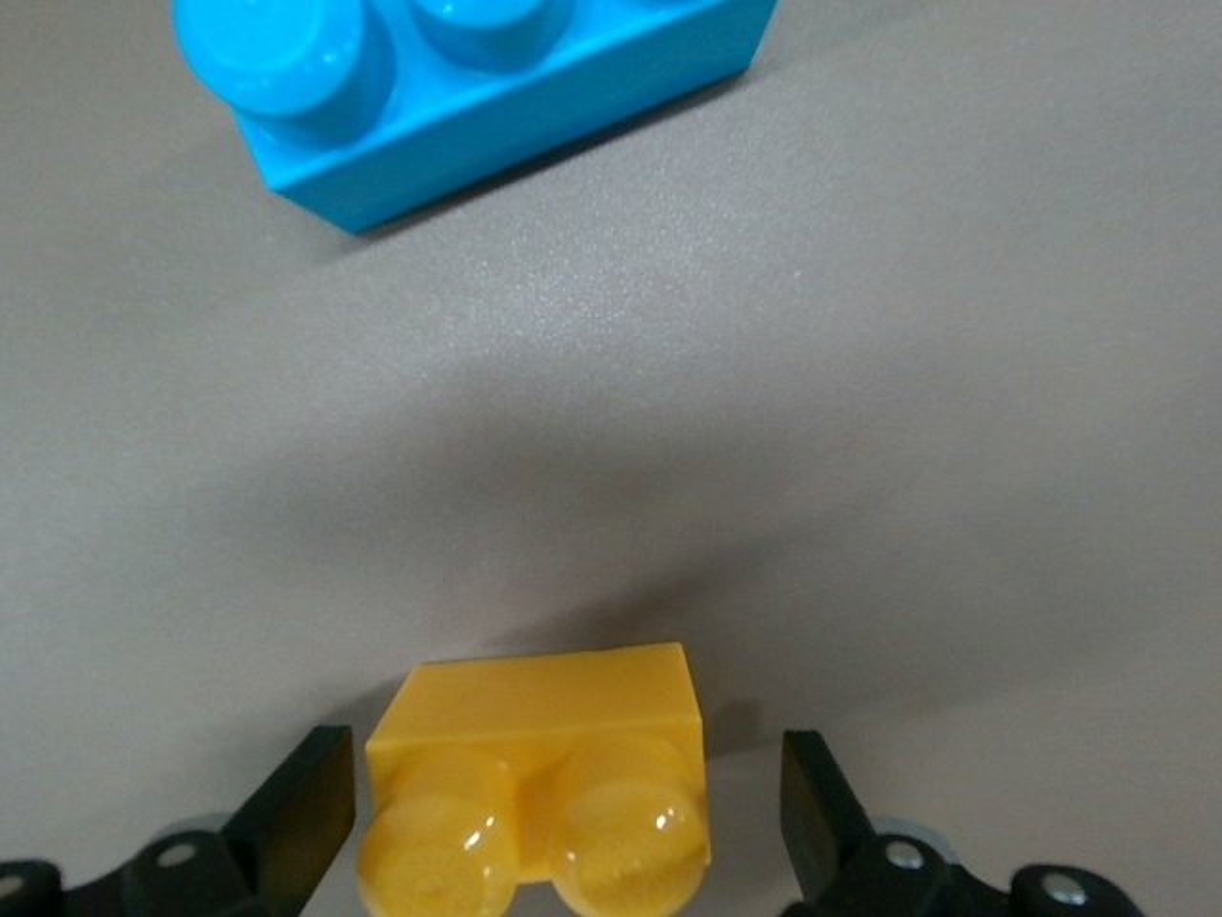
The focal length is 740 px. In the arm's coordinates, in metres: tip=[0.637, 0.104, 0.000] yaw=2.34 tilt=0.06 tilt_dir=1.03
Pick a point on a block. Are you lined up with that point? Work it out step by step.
Block: pixel (535, 784)
Where the gripper would land: (570, 746)
Gap right in the picture ≈ -0.005 m
Gap up in the picture ≈ 0.009 m, ignoring height (the point only appears below the landing spot because of the viewpoint)
Picture right, in the arm's axes = (cos(yaw), sin(yaw)) = (cos(2.34), sin(2.34)) = (-0.696, 0.718)
Picture up, in the arm's axes = (-sin(yaw), cos(yaw)) = (-0.718, -0.696)
Move = gap right · picture right + gap up · picture up = -0.005 · (-0.696, 0.718) + 0.009 · (-0.718, -0.696) = (-0.003, -0.010) m
Target = tip + move = (0.637, 0.104) + (-0.003, -0.010) = (0.634, 0.094) m
Distance to move = √((-0.003)² + (-0.010)²) = 0.010 m
Lined up (within 0.02 m)? 0.010 < 0.02, so yes
